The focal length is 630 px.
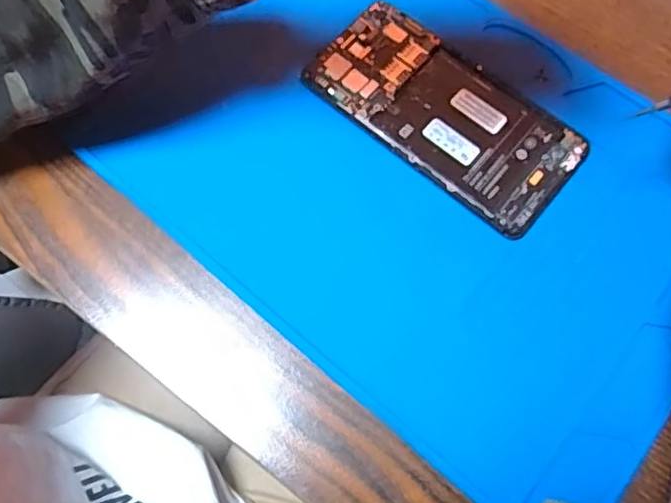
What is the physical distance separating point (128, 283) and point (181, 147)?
0.256ft

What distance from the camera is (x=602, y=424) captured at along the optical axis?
0.299 metres

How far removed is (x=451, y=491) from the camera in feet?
0.955

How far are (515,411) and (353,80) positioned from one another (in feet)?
0.622

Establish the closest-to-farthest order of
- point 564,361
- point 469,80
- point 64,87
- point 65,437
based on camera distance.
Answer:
point 64,87
point 564,361
point 469,80
point 65,437

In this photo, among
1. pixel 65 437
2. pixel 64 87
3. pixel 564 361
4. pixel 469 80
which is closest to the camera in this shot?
pixel 64 87

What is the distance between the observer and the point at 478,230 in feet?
1.072

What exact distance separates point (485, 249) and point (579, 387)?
0.255 feet

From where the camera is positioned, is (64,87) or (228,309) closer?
(64,87)

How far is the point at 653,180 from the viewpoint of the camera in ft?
1.103

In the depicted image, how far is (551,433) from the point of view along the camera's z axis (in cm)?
30.0

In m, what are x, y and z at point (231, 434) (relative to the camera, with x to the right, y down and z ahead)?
(-0.048, 0.084, 0.297)

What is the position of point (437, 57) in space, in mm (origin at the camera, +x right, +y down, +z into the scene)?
(58, -111, 354)

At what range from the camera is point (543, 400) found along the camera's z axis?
0.306 meters

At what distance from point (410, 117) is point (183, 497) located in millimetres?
329

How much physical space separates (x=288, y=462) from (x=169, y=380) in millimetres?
68

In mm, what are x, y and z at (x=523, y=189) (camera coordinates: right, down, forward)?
(98, -33, 332)

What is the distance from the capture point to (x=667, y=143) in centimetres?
34.2

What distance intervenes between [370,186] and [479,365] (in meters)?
0.105

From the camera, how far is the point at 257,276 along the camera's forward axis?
33.0 centimetres

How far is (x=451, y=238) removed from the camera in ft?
1.077

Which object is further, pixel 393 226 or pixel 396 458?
pixel 393 226

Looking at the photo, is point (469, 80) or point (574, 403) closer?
point (574, 403)
